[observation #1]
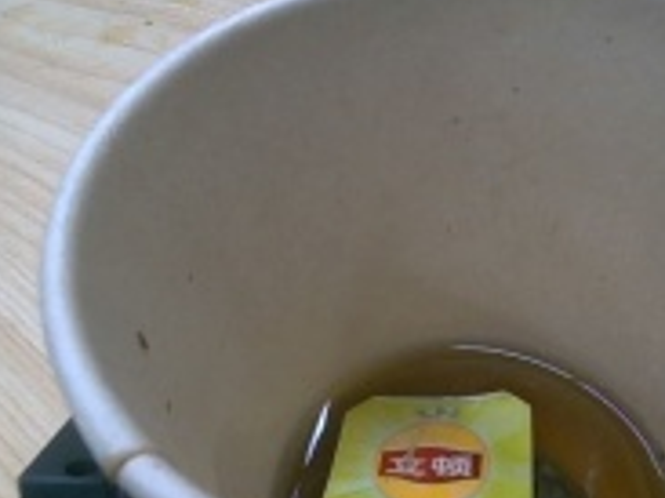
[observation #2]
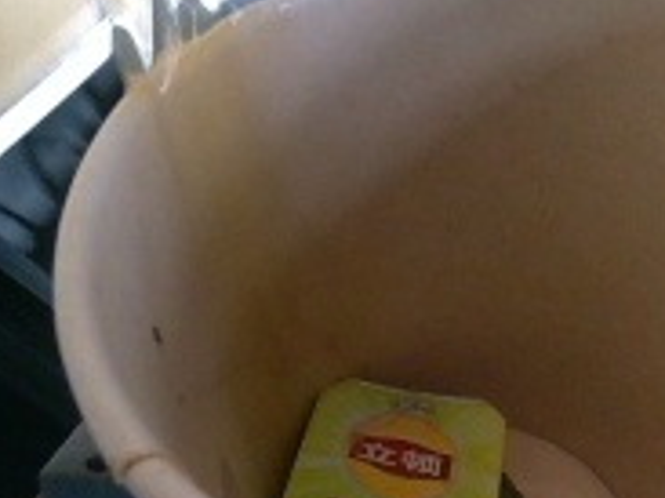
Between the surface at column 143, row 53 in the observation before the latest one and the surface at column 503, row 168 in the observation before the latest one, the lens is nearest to the surface at column 503, row 168 in the observation before the latest one.
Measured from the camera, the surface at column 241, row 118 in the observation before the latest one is 8 centimetres away.
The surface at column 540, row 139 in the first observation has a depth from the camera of 9 centimetres.
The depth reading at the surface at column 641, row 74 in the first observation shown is 8 centimetres.
